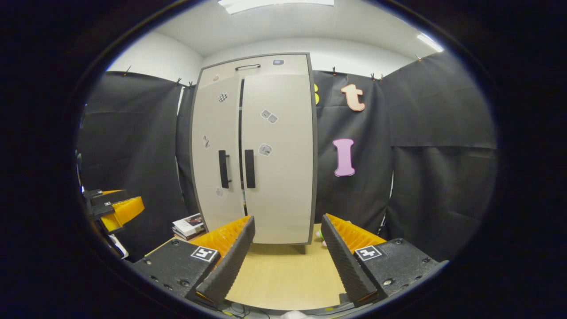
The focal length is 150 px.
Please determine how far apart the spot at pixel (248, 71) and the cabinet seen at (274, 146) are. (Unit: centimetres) 39 cm.
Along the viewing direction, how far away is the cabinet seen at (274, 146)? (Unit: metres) 0.47 m.
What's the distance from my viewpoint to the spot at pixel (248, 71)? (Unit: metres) 0.47 m.
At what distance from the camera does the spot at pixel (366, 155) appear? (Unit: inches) 38 in.
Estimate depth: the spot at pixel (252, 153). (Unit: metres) 0.45 m.
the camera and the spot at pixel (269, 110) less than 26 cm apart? No.
